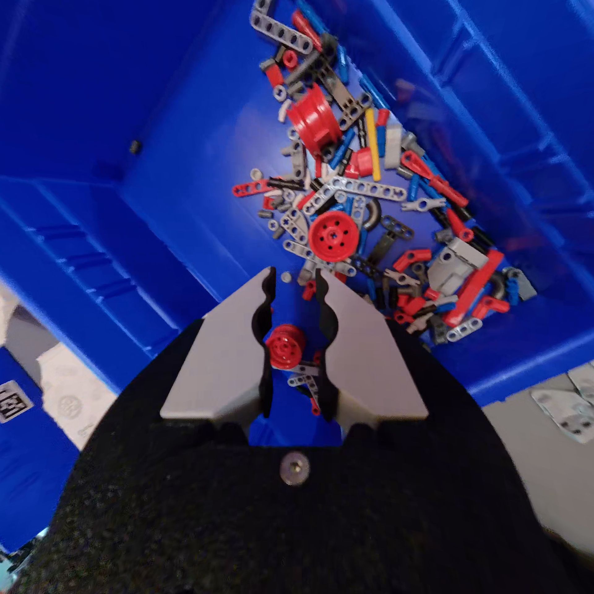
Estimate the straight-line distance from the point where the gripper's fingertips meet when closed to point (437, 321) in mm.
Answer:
102

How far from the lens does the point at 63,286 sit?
0.456 feet

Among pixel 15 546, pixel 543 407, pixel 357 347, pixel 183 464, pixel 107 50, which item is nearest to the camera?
pixel 183 464

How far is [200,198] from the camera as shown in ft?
0.628

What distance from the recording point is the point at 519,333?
144 mm

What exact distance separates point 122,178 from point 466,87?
231 millimetres

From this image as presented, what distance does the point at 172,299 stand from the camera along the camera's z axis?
0.184m

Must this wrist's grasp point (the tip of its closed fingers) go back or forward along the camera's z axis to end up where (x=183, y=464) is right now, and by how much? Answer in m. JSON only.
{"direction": "back", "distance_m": 0.102}

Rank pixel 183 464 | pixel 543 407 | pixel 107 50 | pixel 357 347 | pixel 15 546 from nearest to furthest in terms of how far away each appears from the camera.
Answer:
1. pixel 183 464
2. pixel 357 347
3. pixel 107 50
4. pixel 543 407
5. pixel 15 546

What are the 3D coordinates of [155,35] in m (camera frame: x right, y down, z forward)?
(-0.081, -0.149, 0.142)

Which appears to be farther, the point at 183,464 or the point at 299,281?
the point at 299,281

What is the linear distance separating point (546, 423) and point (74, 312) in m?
0.322

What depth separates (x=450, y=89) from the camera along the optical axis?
0.100 meters

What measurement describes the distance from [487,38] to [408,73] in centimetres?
4.2

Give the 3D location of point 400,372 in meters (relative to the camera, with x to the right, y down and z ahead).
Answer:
(0.031, 0.023, 0.075)

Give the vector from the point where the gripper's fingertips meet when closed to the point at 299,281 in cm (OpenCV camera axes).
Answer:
(0.2, 0.2, 3.9)

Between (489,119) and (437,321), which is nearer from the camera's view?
(489,119)

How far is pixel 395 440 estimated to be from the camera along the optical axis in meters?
0.058

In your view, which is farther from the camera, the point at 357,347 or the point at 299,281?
the point at 299,281

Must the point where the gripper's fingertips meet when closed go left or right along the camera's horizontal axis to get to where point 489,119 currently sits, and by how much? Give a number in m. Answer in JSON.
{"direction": "right", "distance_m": 0.073}

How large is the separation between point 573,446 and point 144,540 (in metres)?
0.282

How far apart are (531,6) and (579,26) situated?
0.042 ft

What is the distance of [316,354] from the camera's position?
0.206 m

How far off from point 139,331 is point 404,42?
19.5cm

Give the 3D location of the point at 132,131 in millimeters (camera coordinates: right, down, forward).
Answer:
(-119, -120, 181)

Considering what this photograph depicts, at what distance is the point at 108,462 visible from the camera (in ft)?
0.177

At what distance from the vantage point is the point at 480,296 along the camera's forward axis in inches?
6.61
